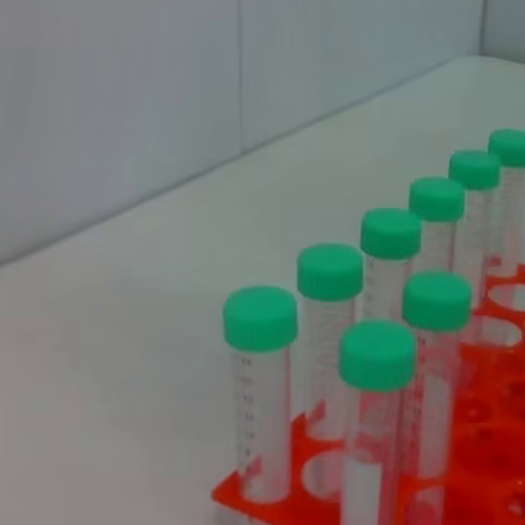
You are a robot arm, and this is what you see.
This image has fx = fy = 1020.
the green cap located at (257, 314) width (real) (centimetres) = 2
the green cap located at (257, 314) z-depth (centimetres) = 28
